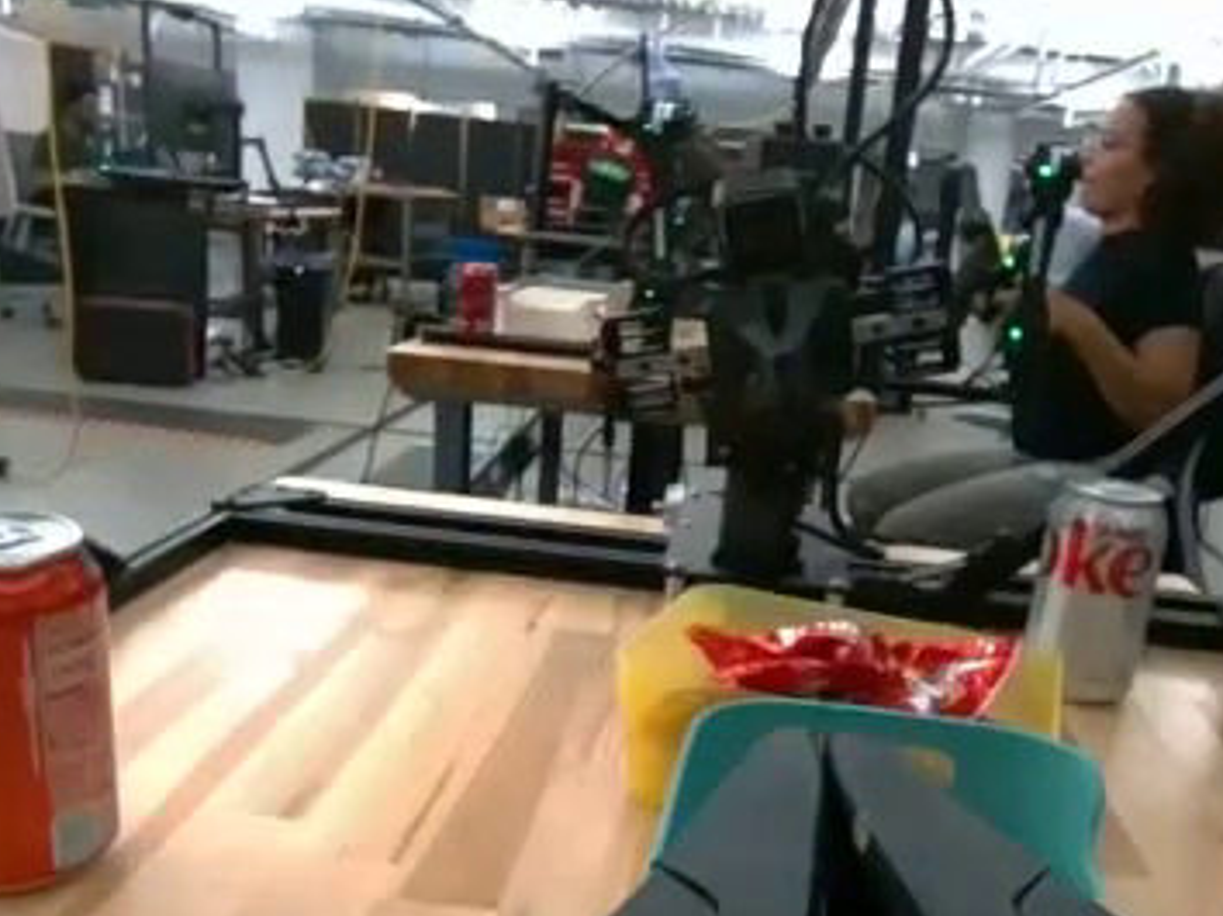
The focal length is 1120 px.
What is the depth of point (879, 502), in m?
2.316
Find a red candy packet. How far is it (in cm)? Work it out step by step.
Pixel: (837, 661)
Edge pixels: (704, 651), (1003, 680)
Apparent span = sqrt((1003 - 704)**2 + (680 - 651)**2) = 300 px
Physical span ~ 14.0 cm
Depth = focal length * physical span / apparent span = 1120 * 14.0 / 300 = 52.3 cm
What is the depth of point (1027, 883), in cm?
7.3
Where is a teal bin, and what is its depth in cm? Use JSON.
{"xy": [1020, 776], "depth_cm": 40.7}
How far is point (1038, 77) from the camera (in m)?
4.255
